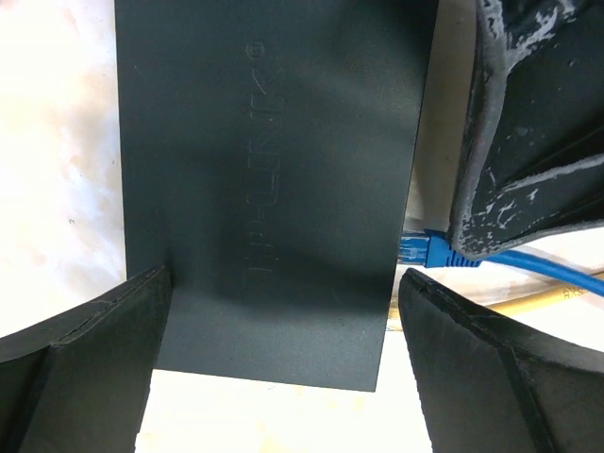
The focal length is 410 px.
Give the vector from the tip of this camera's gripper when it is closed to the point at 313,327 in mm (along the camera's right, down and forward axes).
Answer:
(12, 19, 6)

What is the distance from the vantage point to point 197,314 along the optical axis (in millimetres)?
154

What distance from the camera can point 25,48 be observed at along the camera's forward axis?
15.1 cm

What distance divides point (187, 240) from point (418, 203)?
9.0 centimetres

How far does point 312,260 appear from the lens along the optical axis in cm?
14.7

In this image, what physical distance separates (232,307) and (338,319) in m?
0.040

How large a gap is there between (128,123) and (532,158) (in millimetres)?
123

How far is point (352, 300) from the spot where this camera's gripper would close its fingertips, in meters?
0.028

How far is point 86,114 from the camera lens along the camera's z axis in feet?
0.519

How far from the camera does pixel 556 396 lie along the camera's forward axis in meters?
0.063

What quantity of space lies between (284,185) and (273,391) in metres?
0.109

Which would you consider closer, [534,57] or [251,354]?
[534,57]

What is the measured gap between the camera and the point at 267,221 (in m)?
0.143

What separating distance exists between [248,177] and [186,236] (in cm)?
3.2

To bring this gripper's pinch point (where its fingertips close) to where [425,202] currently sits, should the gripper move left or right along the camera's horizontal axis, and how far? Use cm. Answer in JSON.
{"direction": "right", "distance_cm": 5.6}

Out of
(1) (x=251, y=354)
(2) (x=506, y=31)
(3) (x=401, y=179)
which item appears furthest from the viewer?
(1) (x=251, y=354)

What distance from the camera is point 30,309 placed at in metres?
0.185

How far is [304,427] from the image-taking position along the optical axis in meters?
0.200

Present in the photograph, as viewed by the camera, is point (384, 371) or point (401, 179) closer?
point (401, 179)

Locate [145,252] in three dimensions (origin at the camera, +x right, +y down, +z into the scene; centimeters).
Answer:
(-5.8, 1.0, 14.7)

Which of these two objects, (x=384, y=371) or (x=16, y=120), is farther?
(x=384, y=371)

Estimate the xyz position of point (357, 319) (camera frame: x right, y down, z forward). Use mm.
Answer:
(20, 35, 153)

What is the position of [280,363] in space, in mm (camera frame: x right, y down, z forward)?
(-9, 54, 160)

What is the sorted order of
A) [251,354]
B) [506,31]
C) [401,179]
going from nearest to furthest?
[506,31] → [401,179] → [251,354]

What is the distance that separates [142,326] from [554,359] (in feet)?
0.341

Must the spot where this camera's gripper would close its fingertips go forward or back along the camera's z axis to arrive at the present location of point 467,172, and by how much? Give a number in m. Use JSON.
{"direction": "back", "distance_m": 0.027}

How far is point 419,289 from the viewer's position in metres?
0.128
